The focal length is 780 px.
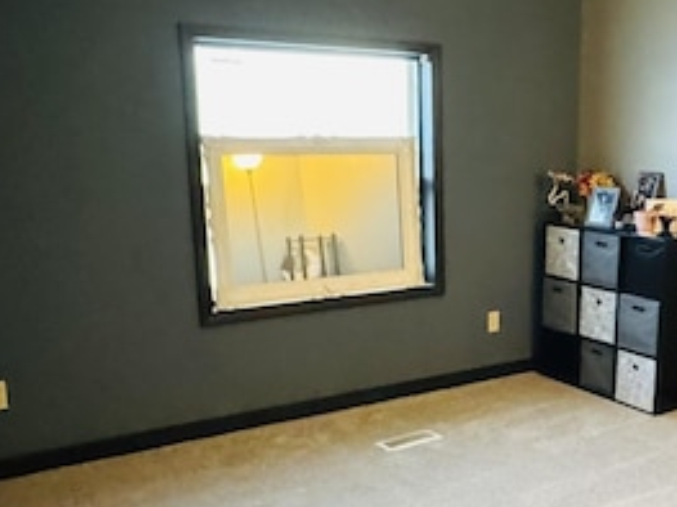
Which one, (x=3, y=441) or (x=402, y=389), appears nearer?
(x=3, y=441)

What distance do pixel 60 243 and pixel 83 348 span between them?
1.39 feet

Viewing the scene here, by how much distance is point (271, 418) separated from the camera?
374cm

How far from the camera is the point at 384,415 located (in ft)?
12.4

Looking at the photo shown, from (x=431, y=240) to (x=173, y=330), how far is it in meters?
1.32

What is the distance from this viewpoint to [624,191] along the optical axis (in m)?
3.97

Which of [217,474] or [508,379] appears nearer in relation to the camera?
[217,474]

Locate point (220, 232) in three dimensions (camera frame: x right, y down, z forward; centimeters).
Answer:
(-48, -8, 364)

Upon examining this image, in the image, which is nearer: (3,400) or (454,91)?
(3,400)

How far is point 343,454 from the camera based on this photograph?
11.0 ft

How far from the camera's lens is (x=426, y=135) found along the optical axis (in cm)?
397

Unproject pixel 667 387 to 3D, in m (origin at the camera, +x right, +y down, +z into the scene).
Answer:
(1.59, 0.65, 3.53)

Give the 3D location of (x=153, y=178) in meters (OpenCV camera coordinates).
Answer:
(-0.71, -0.29, 3.43)

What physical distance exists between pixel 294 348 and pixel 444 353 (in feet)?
2.70

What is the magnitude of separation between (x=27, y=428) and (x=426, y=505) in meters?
1.59

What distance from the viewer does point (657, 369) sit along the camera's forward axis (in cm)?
348

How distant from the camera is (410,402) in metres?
3.94

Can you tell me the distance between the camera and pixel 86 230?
3346 millimetres

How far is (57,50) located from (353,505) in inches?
78.7

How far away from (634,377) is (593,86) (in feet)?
5.31

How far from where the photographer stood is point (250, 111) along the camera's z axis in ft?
12.1
